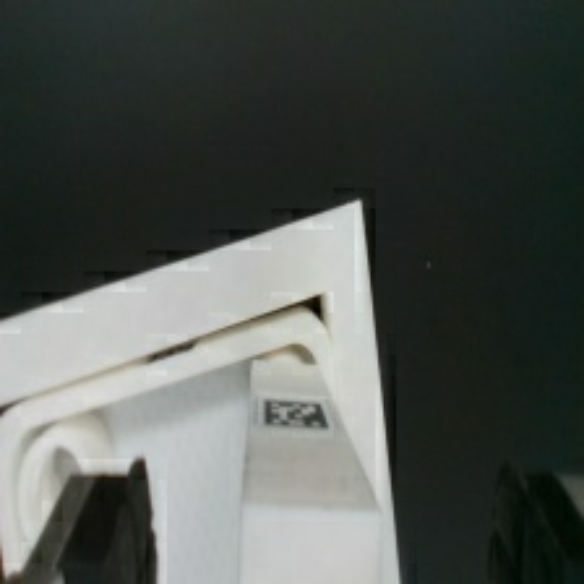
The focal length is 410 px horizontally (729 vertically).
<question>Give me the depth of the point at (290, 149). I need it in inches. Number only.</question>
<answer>8.4</answer>
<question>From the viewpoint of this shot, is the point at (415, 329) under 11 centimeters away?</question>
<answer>Nope.</answer>
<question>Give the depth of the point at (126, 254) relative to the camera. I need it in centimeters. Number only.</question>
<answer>20.8</answer>
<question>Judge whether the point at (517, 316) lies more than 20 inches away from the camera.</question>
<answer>Nope.</answer>
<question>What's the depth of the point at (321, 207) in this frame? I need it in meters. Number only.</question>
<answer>0.215</answer>
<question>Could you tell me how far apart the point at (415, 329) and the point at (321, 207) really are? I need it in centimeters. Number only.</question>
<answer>6.3</answer>
